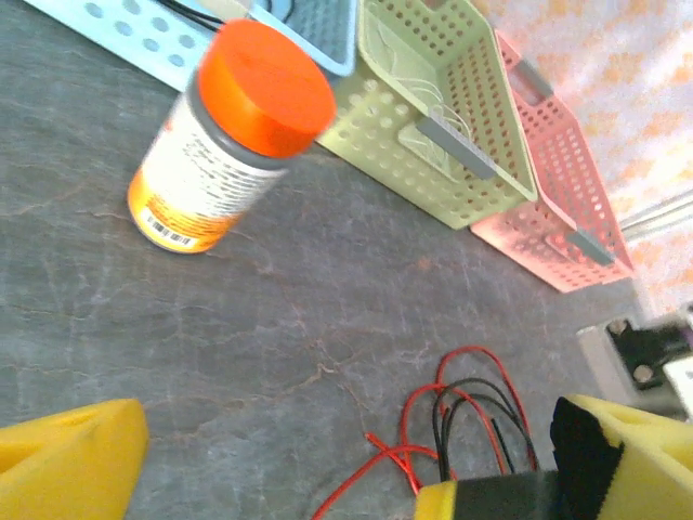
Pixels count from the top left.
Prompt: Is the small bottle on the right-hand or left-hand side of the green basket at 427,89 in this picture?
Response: left

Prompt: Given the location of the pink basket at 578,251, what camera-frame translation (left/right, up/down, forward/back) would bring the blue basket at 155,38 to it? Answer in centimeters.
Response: right by 35.1, down by 11.2 and forward by 21.4

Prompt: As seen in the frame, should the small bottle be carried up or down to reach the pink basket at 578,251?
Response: down

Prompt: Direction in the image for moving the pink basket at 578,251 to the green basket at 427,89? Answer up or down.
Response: up

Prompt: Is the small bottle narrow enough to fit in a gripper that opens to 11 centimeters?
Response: yes

